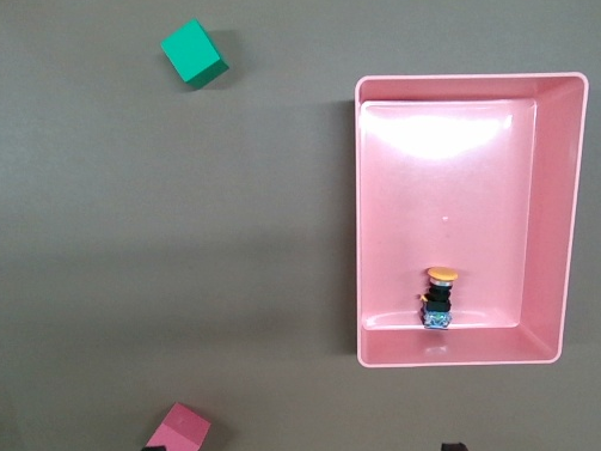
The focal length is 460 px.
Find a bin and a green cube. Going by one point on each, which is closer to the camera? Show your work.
Bin: at (465, 354), depth ≈ 56.8 cm
Green cube: at (192, 52), depth ≈ 50.9 cm
Comparison: 50.9 < 56.8
Answer: green cube
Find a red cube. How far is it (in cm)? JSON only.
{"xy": [179, 438], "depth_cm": 61.6}
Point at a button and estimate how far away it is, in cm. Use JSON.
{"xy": [440, 297], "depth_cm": 60.0}
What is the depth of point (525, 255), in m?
0.616
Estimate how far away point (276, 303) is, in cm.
63.3
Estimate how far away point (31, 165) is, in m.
0.586
